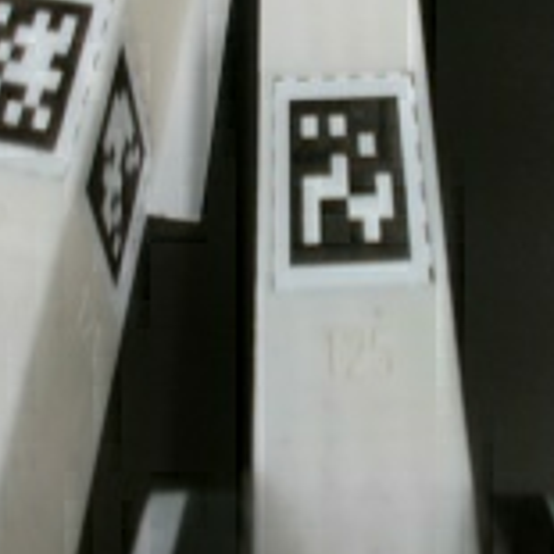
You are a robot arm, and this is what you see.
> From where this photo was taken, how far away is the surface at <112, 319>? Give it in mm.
115 millimeters
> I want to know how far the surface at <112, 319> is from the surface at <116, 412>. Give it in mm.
11 millimeters
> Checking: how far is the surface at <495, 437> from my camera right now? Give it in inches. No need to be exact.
4 inches
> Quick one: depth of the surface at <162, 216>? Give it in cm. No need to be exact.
13 centimeters
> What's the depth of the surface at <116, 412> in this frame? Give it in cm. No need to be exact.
12 centimeters
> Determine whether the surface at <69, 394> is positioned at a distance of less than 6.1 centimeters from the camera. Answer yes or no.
no
